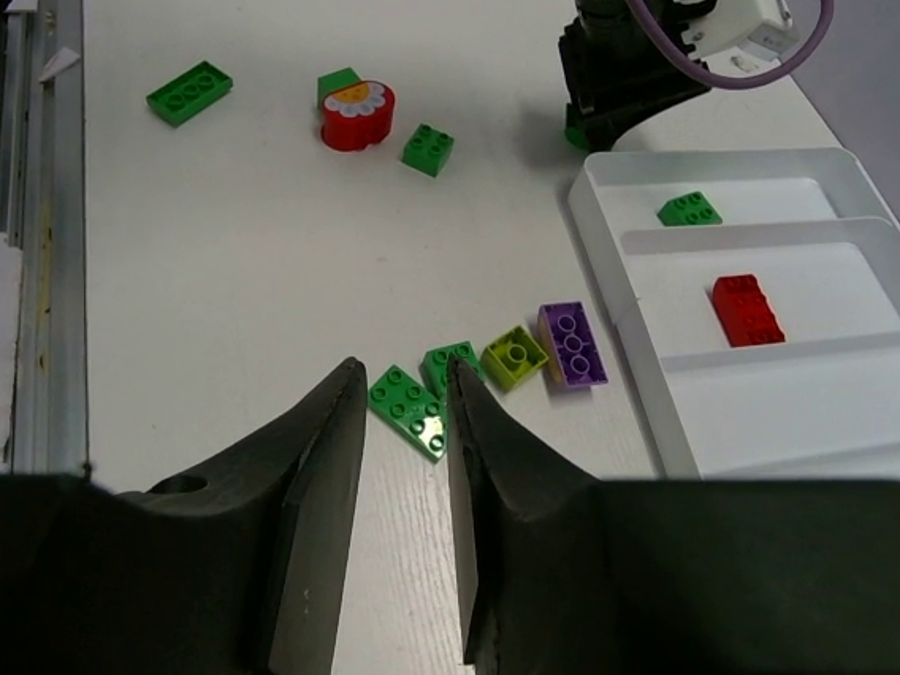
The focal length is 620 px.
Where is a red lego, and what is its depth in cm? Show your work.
Location: (745, 314)
Opposite edges: (726, 278), (759, 344)
Size in pixels = √((759 − 726)² + (344 − 278)²) = 74 px
Real size ≈ 5.7 cm
Depth = focal length × real size / size in pixels = 620 × 5.7 / 74 = 47.8 cm
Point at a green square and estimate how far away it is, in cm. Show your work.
Location: (514, 357)
Opposite edges: (498, 340), (528, 378)
Size in pixels = √((528 − 498)² + (378 − 340)²) = 48 px
Real size ≈ 3.5 cm
Depth = focal length × real size / size in pixels = 620 × 3.5 / 48 = 45.2 cm
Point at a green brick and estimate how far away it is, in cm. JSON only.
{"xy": [179, 100], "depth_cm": 50.0}
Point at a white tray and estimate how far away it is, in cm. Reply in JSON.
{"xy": [837, 401], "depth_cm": 46.6}
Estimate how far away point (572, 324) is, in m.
0.440
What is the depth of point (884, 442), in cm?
45.5
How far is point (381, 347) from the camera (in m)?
0.430
